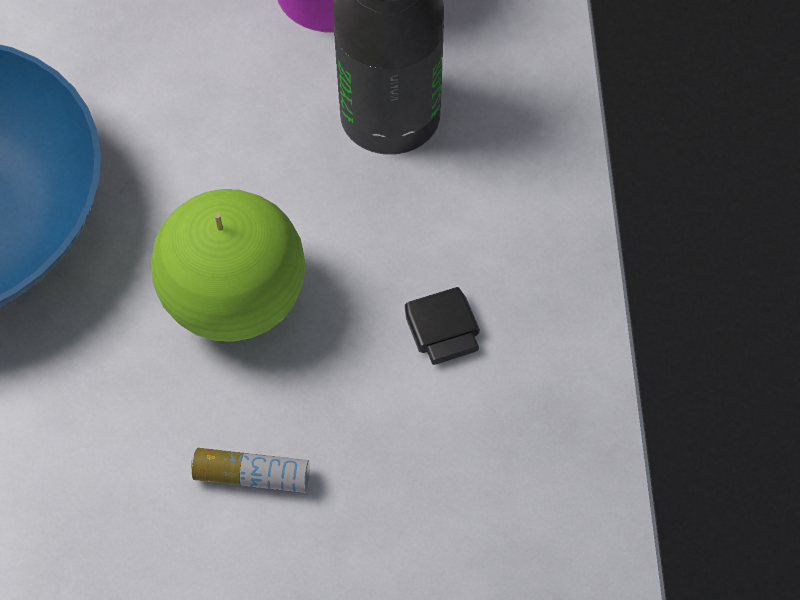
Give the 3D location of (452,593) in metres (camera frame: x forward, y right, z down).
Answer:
(0.586, 0.022, 0.124)

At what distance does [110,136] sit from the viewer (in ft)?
2.30

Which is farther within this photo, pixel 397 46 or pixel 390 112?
pixel 390 112

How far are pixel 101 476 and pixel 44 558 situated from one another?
0.04m

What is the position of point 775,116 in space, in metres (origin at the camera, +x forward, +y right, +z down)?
(1.692, 0.460, -0.225)

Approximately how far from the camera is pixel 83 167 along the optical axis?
661mm

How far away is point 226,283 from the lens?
23.40 inches

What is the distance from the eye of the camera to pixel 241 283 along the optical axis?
0.60 meters

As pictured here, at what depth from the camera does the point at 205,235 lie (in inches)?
23.54

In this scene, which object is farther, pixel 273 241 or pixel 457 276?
pixel 457 276

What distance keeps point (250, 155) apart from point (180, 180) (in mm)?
37

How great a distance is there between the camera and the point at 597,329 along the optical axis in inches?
25.45

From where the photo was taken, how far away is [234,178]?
688 mm

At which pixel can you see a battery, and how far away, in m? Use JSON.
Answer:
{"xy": [250, 470], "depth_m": 0.599}

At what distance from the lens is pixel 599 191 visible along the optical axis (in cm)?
68.4

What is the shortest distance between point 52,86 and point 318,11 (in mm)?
141

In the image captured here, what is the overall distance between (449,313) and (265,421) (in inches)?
3.87
